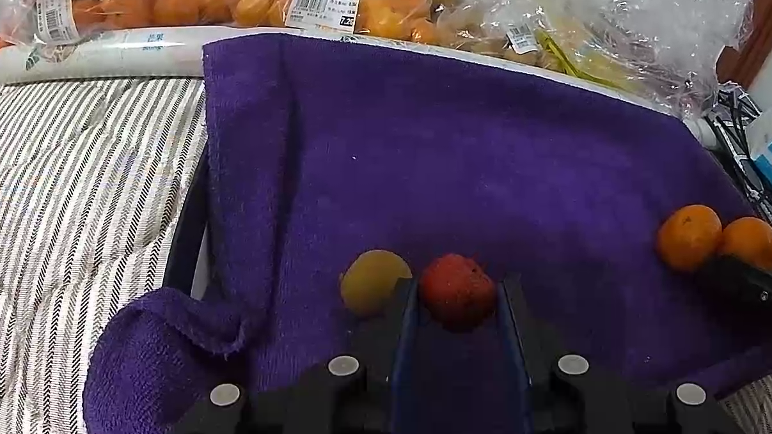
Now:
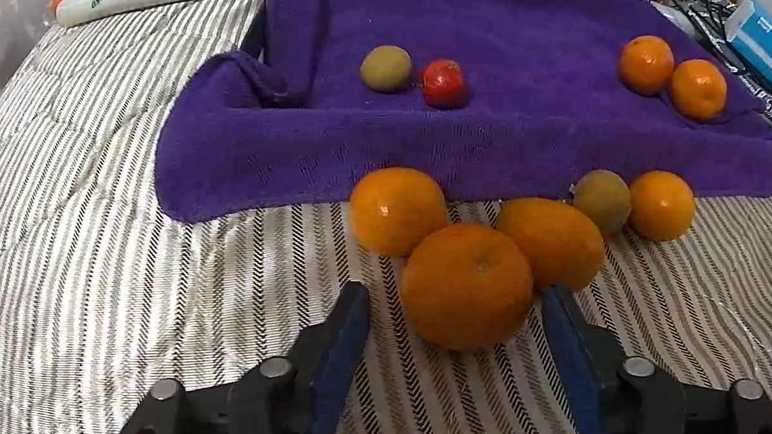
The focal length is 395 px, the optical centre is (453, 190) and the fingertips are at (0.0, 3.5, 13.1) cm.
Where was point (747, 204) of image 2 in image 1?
[768, 381]
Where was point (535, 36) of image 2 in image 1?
[558, 183]
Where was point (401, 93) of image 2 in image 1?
[392, 313]
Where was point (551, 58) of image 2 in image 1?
[577, 224]
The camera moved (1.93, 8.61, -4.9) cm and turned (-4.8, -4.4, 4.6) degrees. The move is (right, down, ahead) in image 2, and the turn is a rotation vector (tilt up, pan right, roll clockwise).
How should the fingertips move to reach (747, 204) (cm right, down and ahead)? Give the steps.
Same point in image 1: (768, 381)
Lens distortion: too large to triangulate
Depth by eye ≈ 21.0 cm
Right of the camera ≈ 19.7 cm
Down from the camera ≈ 0.9 cm
From the fingertips = (right, down, depth) - fingertips = (19.7, 0.9, 21.0) - (0.0, 3.5, 13.1) = (19.7, -2.6, 7.9) cm
If I closed now, would that point be between the fingertips? no
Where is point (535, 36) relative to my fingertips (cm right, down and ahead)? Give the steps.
Same point in image 1: (558, 183)
Lens distortion: too large to triangulate
Depth by eye ≈ 27.4 cm
Right of the camera ≈ 6.1 cm
Down from the camera ≈ -11.5 cm
From the fingertips = (right, down, depth) - fingertips = (6.1, -11.5, 27.4) - (0.0, 3.5, 13.1) = (6.1, -15.0, 14.3) cm
If I closed now, would that point be between the fingertips? no
